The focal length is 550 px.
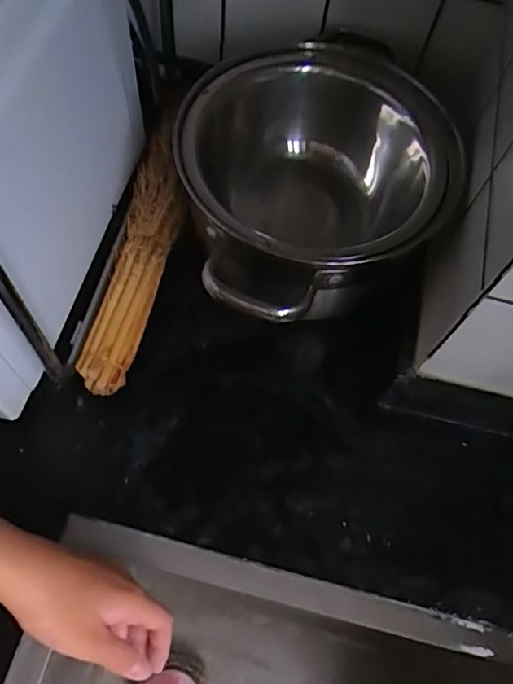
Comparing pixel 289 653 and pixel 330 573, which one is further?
pixel 289 653

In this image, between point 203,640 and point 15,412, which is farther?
point 203,640

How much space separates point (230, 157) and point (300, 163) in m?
0.07

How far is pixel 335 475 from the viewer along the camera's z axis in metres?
0.47

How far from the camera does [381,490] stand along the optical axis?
462mm

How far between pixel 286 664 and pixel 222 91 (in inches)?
22.58

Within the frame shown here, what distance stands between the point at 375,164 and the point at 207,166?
0.15 meters

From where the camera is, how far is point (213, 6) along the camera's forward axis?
56.0cm

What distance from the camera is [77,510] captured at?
1.433 feet

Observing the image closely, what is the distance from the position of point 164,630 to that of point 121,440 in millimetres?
151

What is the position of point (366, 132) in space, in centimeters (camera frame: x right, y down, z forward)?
(9.5, -18.2, 47.4)

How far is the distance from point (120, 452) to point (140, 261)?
0.17 m

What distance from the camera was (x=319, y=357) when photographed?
1.693 feet

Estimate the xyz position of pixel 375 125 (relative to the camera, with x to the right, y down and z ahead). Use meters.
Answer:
(0.100, -0.182, 0.458)

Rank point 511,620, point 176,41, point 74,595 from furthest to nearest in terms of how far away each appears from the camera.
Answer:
point 176,41, point 511,620, point 74,595

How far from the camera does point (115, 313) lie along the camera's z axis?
18.20 inches

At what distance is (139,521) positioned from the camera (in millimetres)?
437

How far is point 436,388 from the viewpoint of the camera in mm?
453

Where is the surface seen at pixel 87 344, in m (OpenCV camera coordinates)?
(-0.140, 0.002, 0.453)

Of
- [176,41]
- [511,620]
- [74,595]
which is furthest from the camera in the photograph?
[176,41]

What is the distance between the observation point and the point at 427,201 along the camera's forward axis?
439mm

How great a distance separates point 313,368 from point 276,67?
0.893ft

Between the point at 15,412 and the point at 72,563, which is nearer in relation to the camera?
the point at 72,563
